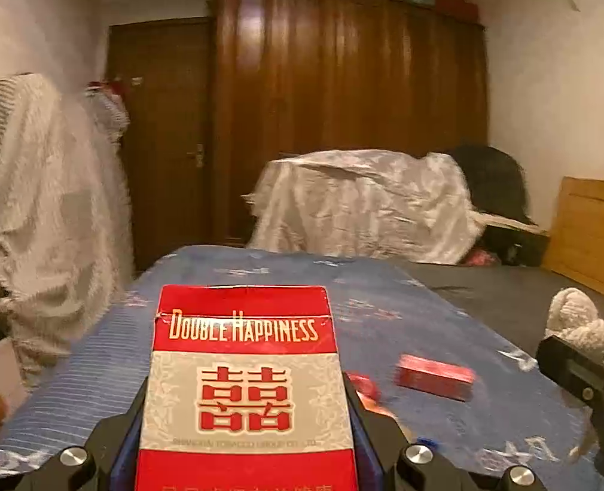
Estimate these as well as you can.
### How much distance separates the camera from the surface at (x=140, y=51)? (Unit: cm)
Approximately 233.9 centimeters.

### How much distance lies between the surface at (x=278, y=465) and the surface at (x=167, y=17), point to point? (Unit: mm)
Approximately 3021 millimeters.

